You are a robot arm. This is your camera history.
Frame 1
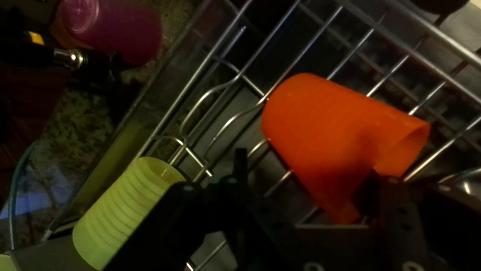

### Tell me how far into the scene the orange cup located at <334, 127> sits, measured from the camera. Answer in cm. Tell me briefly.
Estimated at 14.7 cm.

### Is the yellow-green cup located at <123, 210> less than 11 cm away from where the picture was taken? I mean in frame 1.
no

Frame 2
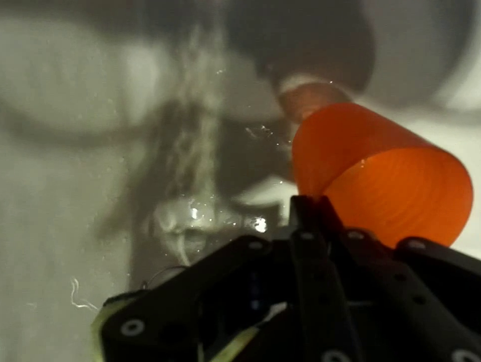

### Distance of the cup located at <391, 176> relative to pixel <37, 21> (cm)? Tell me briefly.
Somewhere around 26.6 cm.

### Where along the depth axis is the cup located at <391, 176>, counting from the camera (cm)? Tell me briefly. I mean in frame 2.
About 19.9 cm from the camera.

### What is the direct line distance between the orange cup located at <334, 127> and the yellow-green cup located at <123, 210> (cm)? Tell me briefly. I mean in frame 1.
About 17.8 cm, straight-line.

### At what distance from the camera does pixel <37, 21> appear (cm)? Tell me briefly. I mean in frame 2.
Somewhere near 27.0 cm.

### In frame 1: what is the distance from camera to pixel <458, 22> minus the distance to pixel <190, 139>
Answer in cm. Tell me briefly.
That's about -7.9 cm.

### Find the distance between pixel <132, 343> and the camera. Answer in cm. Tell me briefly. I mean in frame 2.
Around 8.1 cm.

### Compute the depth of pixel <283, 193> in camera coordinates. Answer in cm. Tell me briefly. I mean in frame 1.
24.9 cm from the camera.

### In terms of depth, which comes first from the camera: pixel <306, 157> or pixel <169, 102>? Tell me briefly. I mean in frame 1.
It's pixel <306, 157>.

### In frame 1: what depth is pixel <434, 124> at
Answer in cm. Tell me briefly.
I'd estimate 20.8 cm.

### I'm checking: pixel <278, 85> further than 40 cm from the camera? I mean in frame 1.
no

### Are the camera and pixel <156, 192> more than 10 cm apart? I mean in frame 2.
yes

